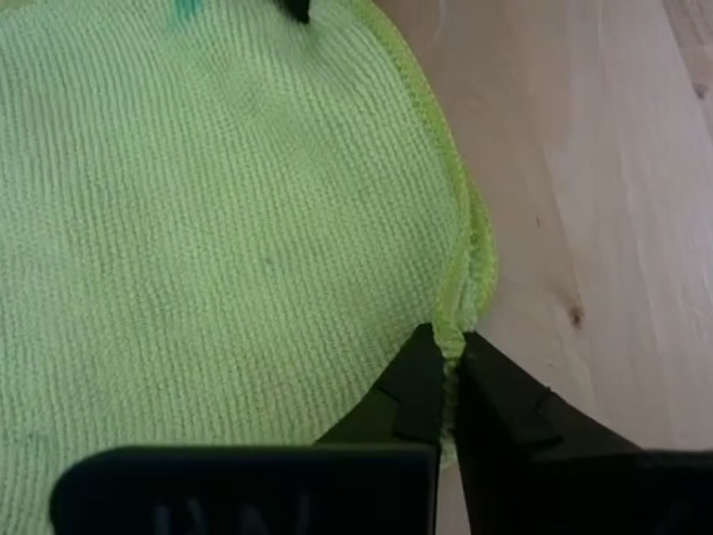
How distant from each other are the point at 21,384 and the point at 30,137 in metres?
0.069

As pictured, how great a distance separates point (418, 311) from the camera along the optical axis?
0.124 meters

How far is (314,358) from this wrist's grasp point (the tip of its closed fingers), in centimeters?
3.6

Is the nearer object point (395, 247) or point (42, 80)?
point (395, 247)

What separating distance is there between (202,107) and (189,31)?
0.024 metres

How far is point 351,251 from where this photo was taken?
13.0 centimetres

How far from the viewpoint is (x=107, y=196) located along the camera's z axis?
0.461ft

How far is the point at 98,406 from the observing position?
0.417 ft

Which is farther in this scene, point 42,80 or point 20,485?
point 42,80

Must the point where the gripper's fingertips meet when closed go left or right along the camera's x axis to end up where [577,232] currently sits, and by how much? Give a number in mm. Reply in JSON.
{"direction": "right", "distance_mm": 40}

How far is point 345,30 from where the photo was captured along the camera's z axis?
0.144 meters

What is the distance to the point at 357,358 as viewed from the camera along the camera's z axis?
12.4cm

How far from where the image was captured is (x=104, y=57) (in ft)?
0.491

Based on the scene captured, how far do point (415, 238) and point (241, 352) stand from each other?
0.054m

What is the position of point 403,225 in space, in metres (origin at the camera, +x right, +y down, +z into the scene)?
(0.013, -0.011, 0.129)

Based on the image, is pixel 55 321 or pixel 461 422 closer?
pixel 461 422

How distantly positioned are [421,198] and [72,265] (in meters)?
0.096

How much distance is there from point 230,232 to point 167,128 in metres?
0.037

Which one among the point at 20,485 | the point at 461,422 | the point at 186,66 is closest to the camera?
the point at 461,422

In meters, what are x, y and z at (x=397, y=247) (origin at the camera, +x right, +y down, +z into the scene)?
(0.011, -0.005, 0.128)

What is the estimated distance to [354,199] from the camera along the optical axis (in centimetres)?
13.3

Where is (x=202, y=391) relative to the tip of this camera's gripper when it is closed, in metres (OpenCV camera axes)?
(-0.060, 0.011, 0.018)

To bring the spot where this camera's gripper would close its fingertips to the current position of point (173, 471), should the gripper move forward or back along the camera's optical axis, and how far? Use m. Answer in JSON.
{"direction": "back", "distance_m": 0.071}

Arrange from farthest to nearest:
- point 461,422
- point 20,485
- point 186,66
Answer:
1. point 186,66
2. point 20,485
3. point 461,422

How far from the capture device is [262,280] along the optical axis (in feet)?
0.432

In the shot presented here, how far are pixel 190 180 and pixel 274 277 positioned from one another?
37 millimetres

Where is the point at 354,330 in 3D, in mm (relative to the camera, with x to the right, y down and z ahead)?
(0, 16, 126)
